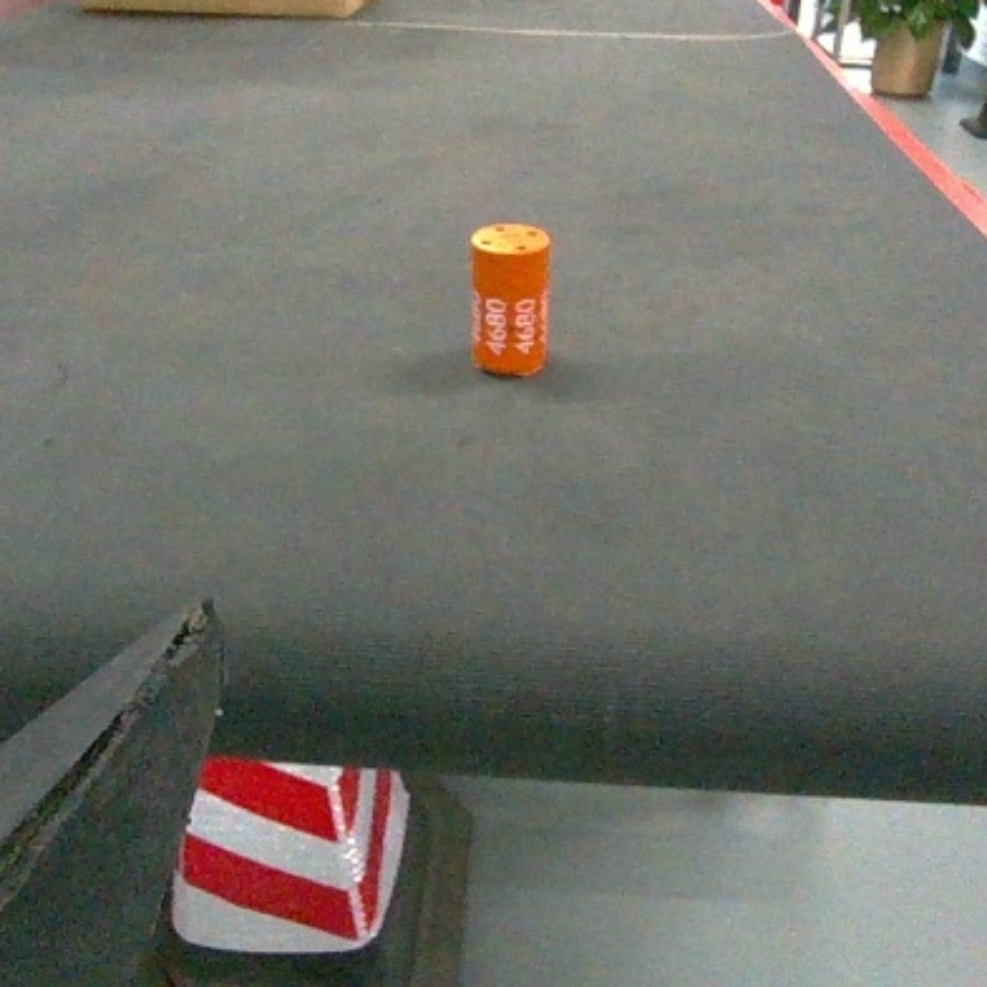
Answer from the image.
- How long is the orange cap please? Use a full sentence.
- The estimate for the length of the orange cap is 9.1 centimeters.
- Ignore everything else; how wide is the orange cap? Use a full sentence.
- A gripper closing on the orange cap needs an opening of about 4.4 centimeters.
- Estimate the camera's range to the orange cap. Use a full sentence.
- The orange cap has a depth from the camera of 57.4 centimeters.
